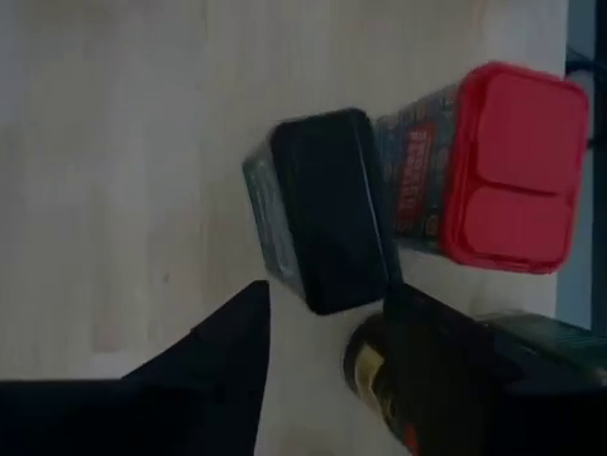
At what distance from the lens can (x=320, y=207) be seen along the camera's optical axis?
10.6cm

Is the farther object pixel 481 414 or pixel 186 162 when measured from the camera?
pixel 186 162

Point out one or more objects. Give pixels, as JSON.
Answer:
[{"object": "dark box", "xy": [324, 208]}]

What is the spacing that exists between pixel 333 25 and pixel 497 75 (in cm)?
10.2

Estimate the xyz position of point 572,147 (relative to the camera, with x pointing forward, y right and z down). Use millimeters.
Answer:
(133, 85, -25)

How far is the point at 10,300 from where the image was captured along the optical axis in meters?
0.30

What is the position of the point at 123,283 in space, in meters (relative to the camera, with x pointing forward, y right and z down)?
(0.319, -0.142, 0.043)

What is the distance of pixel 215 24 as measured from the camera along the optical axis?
0.19 metres

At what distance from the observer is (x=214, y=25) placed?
0.620 feet

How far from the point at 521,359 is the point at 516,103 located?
90 mm

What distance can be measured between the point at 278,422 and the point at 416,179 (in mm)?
137

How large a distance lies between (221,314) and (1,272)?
11.78 inches

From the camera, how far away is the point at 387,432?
21.9cm

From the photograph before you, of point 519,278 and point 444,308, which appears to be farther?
point 519,278

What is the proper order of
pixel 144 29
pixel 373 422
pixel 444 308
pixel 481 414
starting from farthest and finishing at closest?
1. pixel 144 29
2. pixel 373 422
3. pixel 444 308
4. pixel 481 414

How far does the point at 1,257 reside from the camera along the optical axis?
0.30 meters

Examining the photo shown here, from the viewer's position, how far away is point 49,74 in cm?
29.8

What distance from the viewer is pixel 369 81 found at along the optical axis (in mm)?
207
